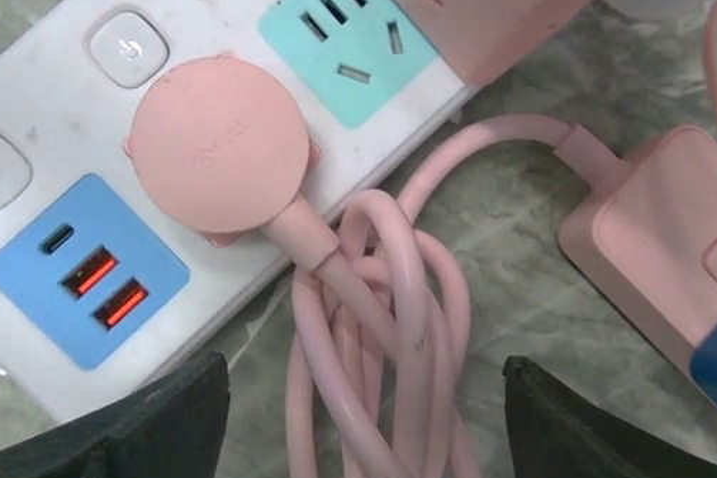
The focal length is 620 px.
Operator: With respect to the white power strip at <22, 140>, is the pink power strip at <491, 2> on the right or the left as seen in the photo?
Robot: right
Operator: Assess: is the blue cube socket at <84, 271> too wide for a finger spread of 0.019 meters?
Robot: Yes.
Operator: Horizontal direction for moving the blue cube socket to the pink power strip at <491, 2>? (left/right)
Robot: right
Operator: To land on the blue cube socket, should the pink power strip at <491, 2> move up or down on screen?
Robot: down
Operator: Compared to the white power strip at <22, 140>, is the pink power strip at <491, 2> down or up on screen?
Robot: up
